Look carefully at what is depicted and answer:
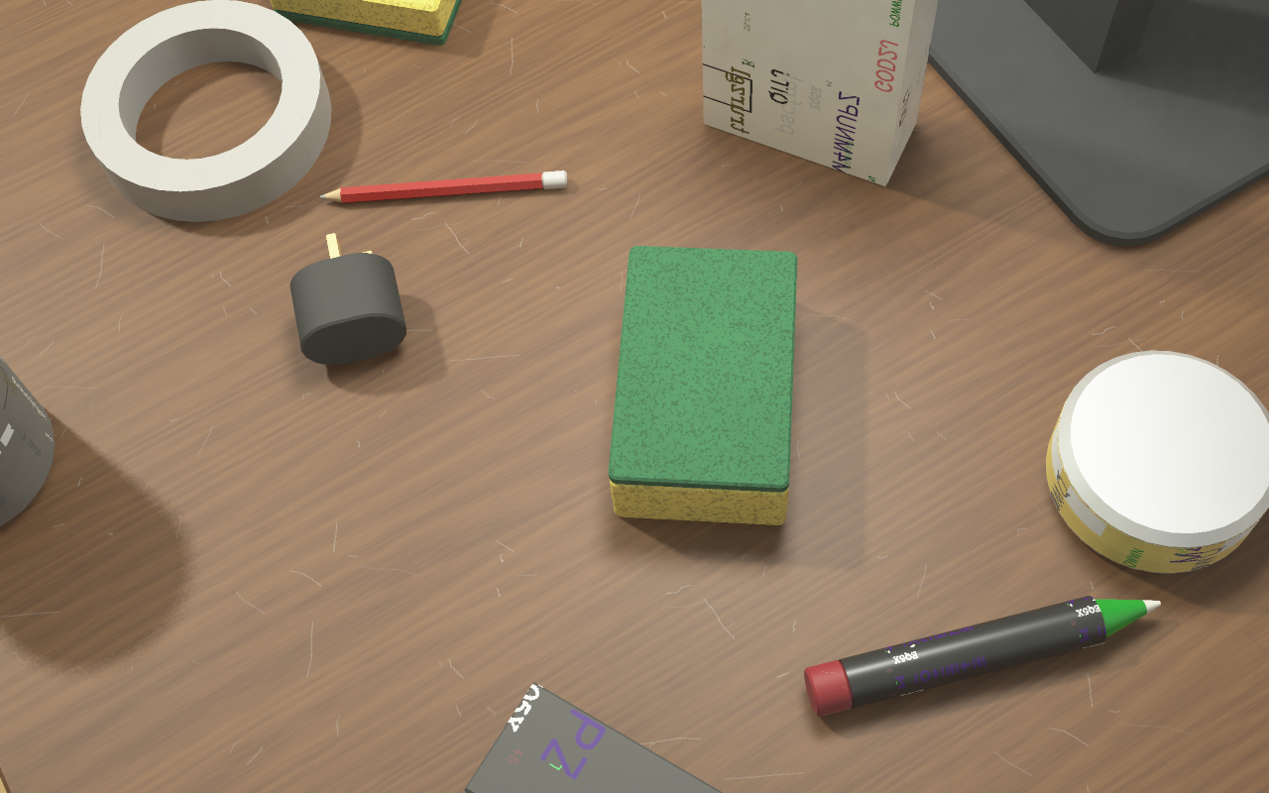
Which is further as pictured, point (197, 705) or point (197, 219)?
point (197, 219)

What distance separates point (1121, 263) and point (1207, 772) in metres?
0.22

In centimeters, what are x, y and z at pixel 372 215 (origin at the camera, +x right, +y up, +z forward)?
(-12.0, 8.3, 71.9)

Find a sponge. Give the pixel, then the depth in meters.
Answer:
(705,386), 0.626 meters

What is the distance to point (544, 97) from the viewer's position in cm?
74.6

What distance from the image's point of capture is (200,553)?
25.41 inches

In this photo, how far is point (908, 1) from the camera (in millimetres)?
606

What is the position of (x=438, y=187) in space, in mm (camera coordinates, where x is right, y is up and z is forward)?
(-89, 95, 716)

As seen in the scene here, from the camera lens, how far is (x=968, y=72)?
0.73 metres

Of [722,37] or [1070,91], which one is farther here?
[1070,91]

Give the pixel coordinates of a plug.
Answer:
(347, 307)

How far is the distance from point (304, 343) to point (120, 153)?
0.456 ft

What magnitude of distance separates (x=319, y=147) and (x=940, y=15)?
298 mm

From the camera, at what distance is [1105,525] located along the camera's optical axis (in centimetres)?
60.2

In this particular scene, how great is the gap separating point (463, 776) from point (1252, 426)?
1.088 ft

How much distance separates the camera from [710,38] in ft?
2.22

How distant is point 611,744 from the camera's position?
1.839 ft

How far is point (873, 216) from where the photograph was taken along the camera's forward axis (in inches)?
27.78
